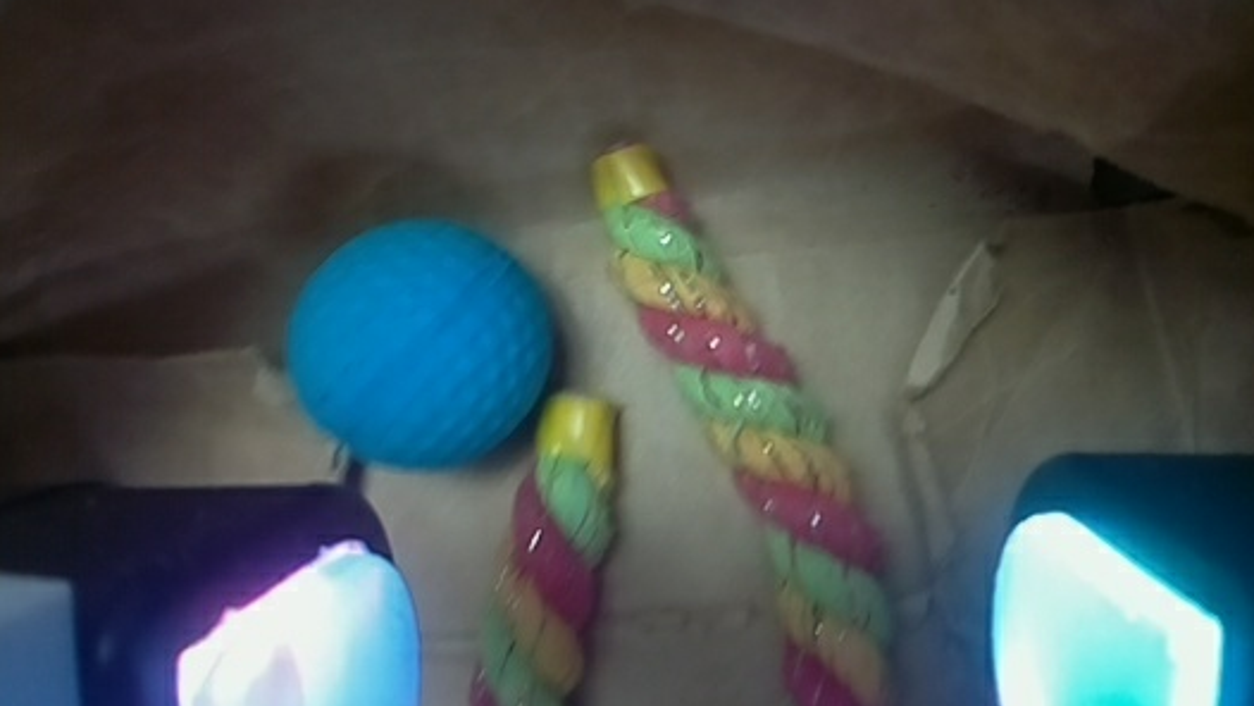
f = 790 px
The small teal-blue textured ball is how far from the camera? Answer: About 111 mm
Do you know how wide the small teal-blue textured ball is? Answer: About 38 mm
